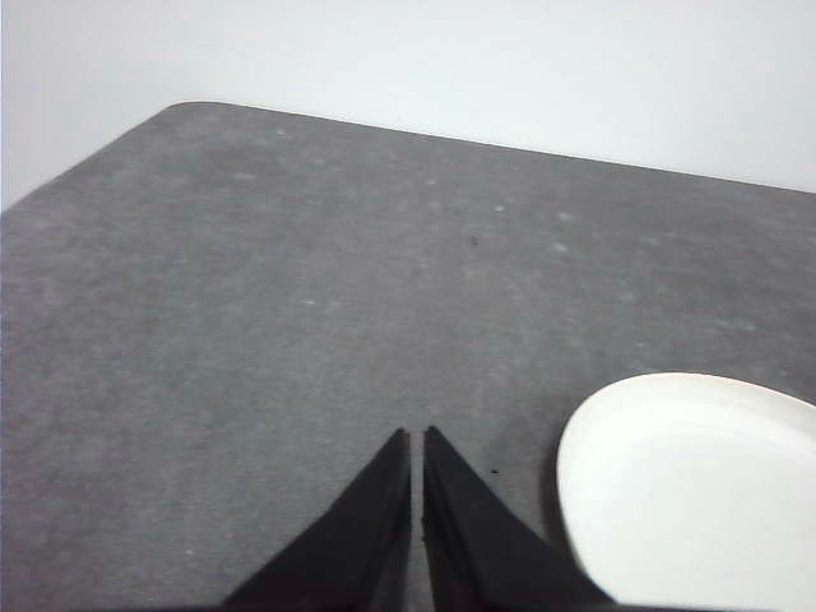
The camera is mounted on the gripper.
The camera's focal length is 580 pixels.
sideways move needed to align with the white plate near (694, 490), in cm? 13.4 cm right
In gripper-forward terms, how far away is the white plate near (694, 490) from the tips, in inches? 5.1 in
